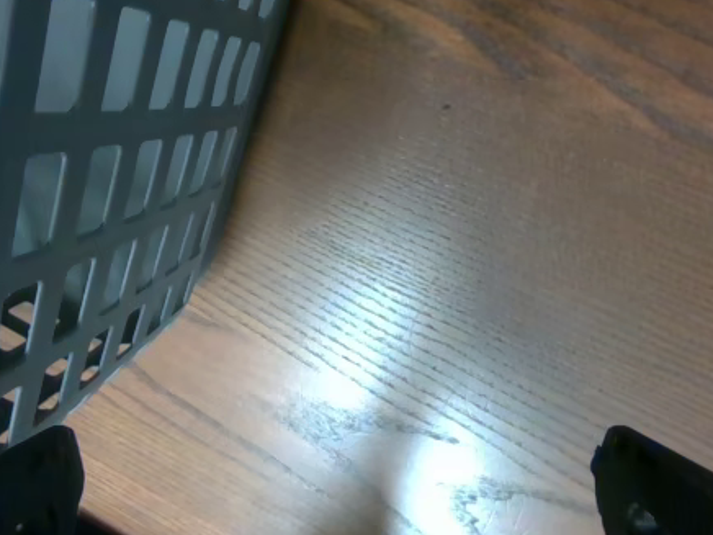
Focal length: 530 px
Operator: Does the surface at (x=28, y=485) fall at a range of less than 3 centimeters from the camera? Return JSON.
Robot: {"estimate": false}
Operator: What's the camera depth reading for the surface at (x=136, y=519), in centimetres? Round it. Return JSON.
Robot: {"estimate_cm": 38}
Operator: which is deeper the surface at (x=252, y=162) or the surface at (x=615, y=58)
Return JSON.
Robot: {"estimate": "surface at (x=252, y=162)"}
